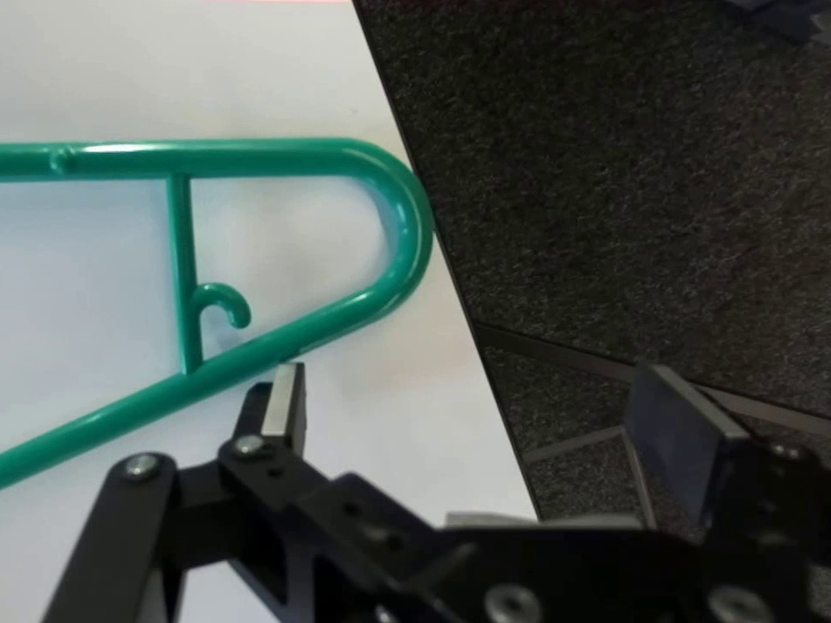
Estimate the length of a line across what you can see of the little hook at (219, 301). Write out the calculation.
Actual span ≈ 1.6 cm
Endpoints: (194, 291), (251, 315)
Span in pixels = √((251 − 194)² + (315 − 291)²) = 62 px
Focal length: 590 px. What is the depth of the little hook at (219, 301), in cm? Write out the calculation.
Depth = focal length × actual span ÷ span in pixels = 590 × 1.6 ÷ 62 = 15.2 cm
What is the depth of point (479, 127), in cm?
86.1
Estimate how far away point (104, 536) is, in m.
0.09
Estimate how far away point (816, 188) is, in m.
0.87
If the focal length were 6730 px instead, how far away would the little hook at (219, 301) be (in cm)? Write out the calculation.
Depth = focal length × actual span ÷ span in pixels = 6730 × 1.6 ÷ 62 = 173.7 cm
